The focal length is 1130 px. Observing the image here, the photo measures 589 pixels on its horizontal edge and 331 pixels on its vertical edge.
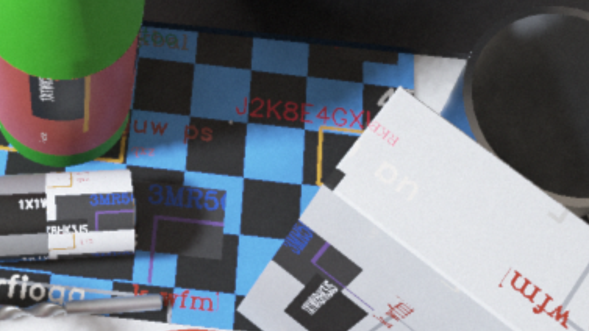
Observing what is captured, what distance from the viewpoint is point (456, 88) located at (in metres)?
0.393

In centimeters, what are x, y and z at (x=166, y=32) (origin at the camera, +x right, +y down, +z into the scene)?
(-5.5, -5.7, 48.2)

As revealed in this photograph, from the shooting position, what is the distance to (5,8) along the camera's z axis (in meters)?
0.344

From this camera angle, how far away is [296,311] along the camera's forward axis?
39.9 centimetres

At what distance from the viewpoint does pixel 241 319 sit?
0.449m

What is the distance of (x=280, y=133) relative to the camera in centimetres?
47.6

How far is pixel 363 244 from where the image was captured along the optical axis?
0.311 meters

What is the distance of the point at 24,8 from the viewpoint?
340 millimetres

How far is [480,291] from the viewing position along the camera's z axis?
29.4 centimetres

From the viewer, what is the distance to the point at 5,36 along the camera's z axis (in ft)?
1.150
